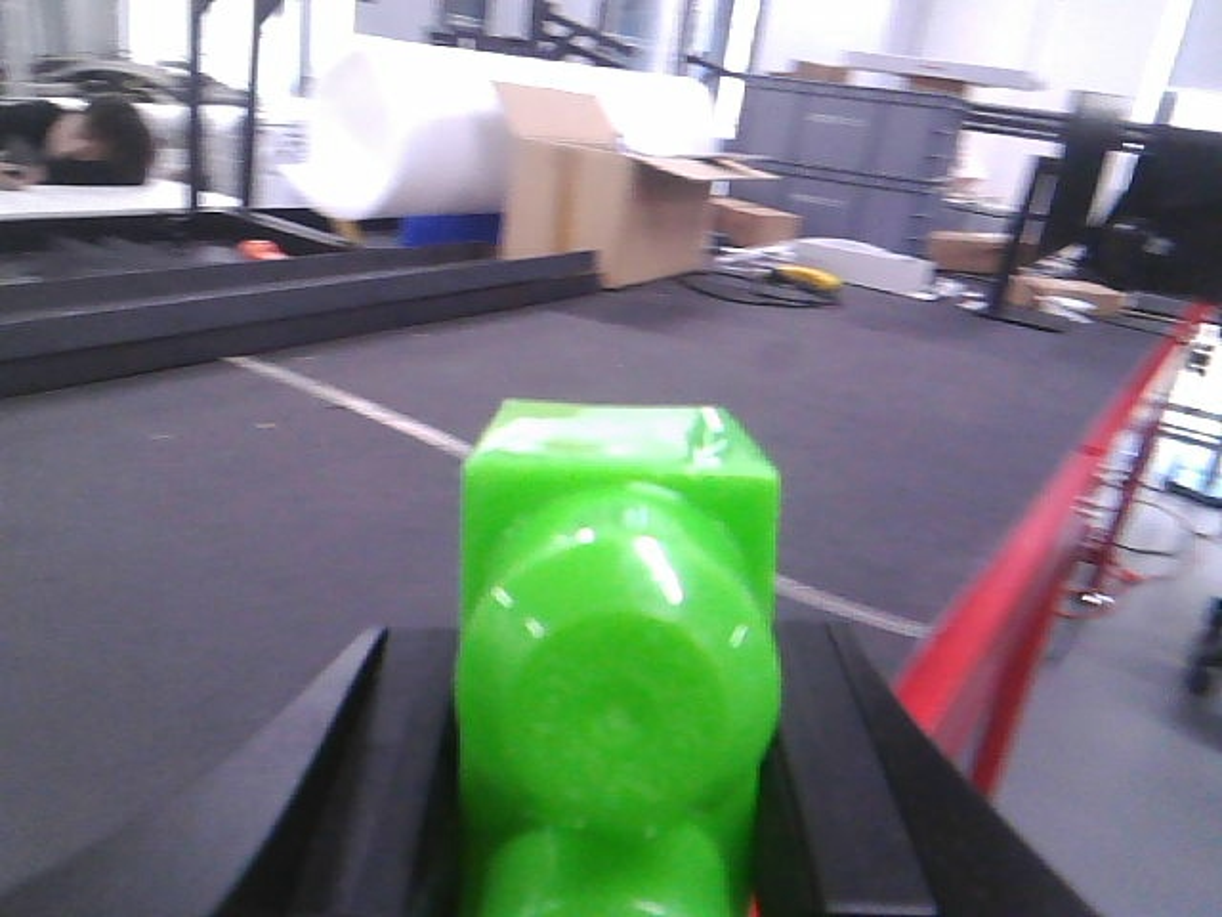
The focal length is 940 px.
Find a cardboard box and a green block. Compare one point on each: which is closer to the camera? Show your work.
Cardboard box: at (583, 195), depth ≈ 183.8 cm
Green block: at (621, 673), depth ≈ 9.0 cm
Comparison: 9.0 < 183.8
Closer to the camera: green block
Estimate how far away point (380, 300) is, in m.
1.371
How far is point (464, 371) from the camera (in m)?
1.297
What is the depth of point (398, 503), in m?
0.882
